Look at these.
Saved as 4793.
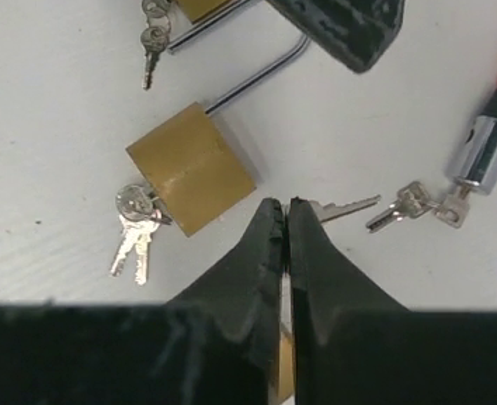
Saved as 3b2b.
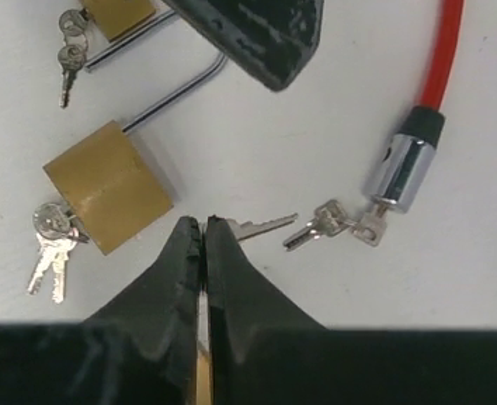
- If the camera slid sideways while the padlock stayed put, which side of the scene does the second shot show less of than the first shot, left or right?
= left
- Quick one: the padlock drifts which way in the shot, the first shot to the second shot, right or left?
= left
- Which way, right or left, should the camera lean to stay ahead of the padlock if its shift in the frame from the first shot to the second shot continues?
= left
